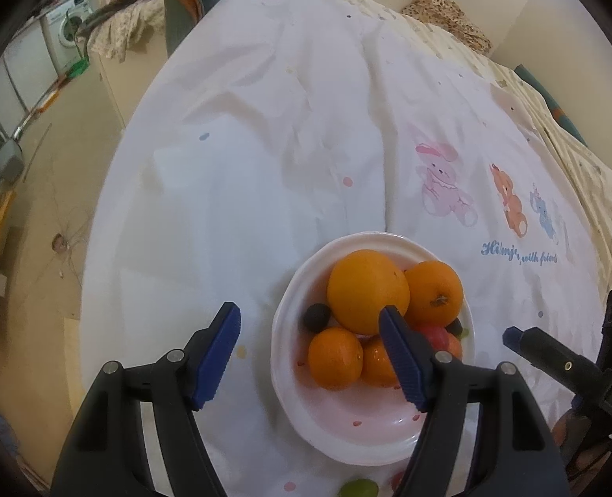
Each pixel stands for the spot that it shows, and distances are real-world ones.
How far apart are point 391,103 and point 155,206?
328 millimetres

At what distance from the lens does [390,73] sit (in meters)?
0.32

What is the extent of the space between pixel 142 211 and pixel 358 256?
0.17m

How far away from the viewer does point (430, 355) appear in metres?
0.07

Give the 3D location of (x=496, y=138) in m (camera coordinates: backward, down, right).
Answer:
(-0.361, -0.235, 0.408)

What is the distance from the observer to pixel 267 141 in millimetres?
215

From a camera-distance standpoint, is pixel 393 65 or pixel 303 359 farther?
pixel 393 65

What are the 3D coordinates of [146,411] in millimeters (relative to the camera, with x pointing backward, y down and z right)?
(-113, 114, -112)

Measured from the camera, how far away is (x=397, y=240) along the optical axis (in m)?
0.20

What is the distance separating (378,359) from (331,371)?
0.125ft

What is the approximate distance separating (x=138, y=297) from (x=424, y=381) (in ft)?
0.58

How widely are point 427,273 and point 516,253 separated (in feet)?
0.71

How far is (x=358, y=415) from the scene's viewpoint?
158 millimetres

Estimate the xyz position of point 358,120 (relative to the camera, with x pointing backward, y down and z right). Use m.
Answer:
(-0.262, -0.156, 0.064)

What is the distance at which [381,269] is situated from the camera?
155mm

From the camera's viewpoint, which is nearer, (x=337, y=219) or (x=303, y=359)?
(x=303, y=359)

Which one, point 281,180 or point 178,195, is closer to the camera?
point 178,195

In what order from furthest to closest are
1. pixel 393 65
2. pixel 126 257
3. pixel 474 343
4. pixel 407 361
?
pixel 393 65, pixel 474 343, pixel 126 257, pixel 407 361

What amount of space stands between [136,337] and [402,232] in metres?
0.25

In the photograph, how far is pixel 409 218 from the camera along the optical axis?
23.5 centimetres

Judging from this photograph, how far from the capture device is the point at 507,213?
29.1 cm

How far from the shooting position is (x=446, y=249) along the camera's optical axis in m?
0.24

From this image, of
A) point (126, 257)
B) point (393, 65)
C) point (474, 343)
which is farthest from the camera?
point (393, 65)
